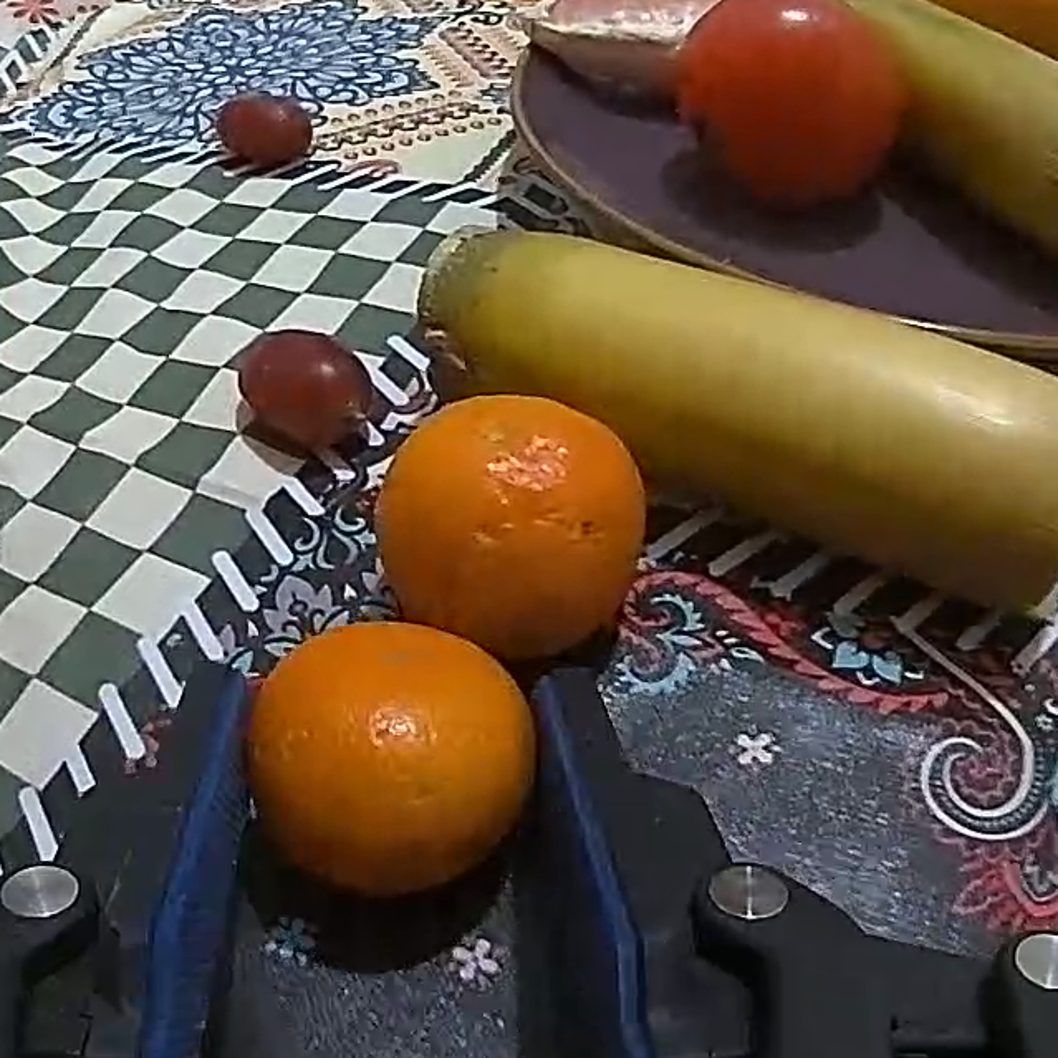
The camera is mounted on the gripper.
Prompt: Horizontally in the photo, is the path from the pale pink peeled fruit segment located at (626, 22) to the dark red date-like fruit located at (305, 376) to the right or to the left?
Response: left

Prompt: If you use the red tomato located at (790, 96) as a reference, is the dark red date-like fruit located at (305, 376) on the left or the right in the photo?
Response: left

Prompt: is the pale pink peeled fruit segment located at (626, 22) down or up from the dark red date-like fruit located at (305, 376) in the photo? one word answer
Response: up

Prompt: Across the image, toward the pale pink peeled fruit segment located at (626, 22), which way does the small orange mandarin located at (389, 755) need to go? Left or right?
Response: right

